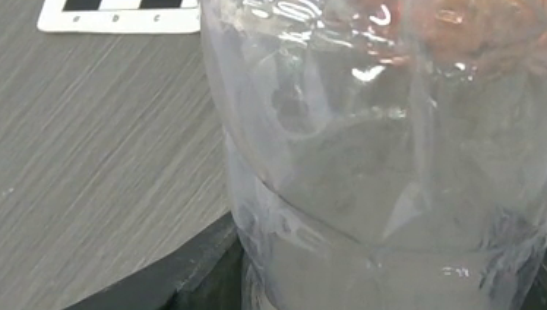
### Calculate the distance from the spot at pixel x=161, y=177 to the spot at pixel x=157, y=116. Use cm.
About 4.3 centimetres

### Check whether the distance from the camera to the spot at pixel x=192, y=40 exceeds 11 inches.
Yes

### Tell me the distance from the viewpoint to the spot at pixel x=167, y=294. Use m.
About 0.096 metres

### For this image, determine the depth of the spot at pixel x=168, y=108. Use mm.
About 413 millimetres

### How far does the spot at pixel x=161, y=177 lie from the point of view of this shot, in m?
About 0.397 metres

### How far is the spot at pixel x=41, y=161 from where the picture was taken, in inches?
About 17.9 inches

